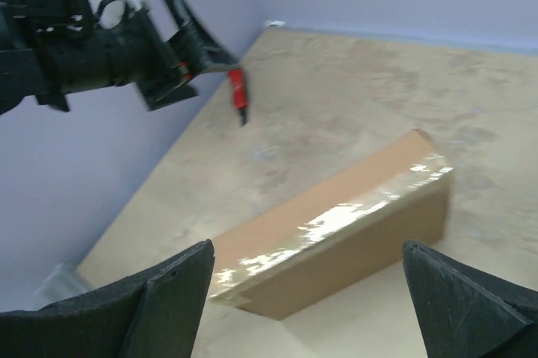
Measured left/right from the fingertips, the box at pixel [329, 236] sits 18 millimeters right.
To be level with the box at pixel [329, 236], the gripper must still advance 88 millimeters.
